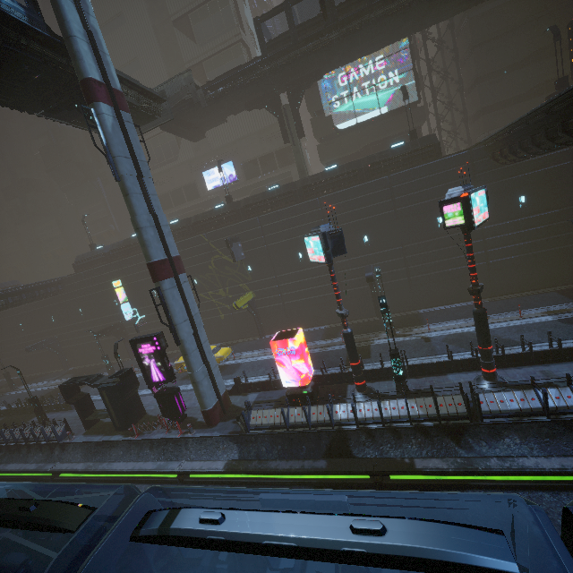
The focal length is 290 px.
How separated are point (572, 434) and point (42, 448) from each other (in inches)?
1216

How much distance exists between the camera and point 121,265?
33156 millimetres

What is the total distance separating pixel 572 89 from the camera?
11352 mm

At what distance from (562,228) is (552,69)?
58.8ft

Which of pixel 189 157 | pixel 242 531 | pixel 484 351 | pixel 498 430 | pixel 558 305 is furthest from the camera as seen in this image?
pixel 189 157

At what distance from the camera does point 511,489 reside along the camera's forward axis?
33.6ft

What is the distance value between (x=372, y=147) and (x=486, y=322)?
27589 millimetres

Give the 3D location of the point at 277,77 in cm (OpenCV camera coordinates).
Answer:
(-85, -1882, 2580)

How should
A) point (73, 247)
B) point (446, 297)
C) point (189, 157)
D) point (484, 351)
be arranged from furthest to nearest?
point (73, 247) > point (189, 157) > point (446, 297) > point (484, 351)

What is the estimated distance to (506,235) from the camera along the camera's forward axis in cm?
2247

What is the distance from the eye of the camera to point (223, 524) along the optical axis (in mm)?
5016

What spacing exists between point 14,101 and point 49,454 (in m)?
22.4

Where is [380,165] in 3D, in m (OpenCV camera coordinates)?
(7.86, -10.19, 24.06)

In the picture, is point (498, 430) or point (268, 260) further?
point (268, 260)

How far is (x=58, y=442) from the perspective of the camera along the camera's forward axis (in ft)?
66.7

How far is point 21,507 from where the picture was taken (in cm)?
676

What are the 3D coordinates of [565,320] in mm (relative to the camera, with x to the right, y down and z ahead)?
(17126, 2117, 17594)

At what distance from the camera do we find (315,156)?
254 ft

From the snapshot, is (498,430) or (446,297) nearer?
(498,430)

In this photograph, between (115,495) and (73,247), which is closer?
(115,495)

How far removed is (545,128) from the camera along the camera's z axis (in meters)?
15.0

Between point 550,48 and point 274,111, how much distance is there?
27.4 m

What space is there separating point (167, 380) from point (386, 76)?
35880 millimetres
